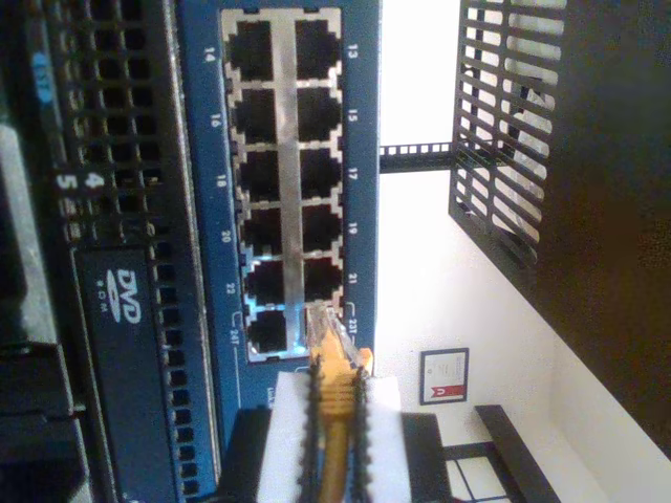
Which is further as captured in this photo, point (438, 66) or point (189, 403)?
point (438, 66)

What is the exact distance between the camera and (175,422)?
0.161m

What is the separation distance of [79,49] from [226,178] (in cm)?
4.1

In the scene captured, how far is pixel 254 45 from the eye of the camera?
0.458 feet

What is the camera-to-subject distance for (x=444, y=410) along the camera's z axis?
518.1 cm

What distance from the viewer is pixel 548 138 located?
400mm

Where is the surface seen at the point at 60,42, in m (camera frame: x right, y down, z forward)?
(-0.054, -0.040, 0.123)

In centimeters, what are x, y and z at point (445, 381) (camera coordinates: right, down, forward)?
(80.2, 104.8, 504.9)

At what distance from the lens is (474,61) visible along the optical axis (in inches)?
21.06

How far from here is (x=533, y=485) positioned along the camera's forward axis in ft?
14.576

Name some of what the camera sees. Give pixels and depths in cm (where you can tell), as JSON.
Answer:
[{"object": "cable", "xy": [333, 425]}, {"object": "switch", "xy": [211, 253], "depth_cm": 15.6}]

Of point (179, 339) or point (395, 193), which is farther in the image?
point (395, 193)

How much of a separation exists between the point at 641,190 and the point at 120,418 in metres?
0.260

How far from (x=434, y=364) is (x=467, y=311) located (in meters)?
0.544

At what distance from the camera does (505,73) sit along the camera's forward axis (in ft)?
1.523

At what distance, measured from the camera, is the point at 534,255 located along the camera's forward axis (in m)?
0.435

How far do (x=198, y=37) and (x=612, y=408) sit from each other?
14.259 feet

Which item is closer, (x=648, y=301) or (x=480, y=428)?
(x=648, y=301)
